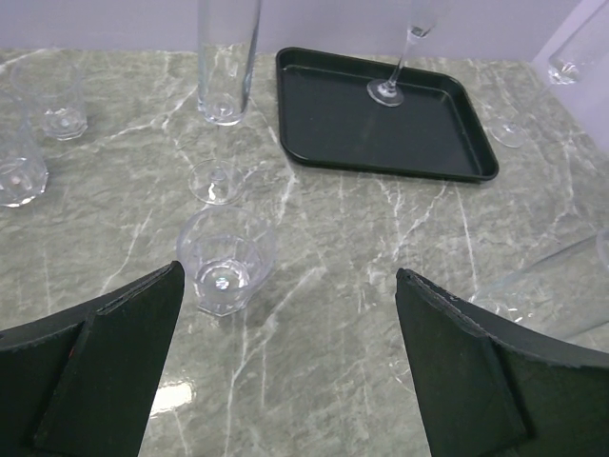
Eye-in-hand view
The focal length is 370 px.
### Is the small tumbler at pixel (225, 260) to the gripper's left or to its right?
left

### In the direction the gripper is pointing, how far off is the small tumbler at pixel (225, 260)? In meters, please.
about 0.151 m

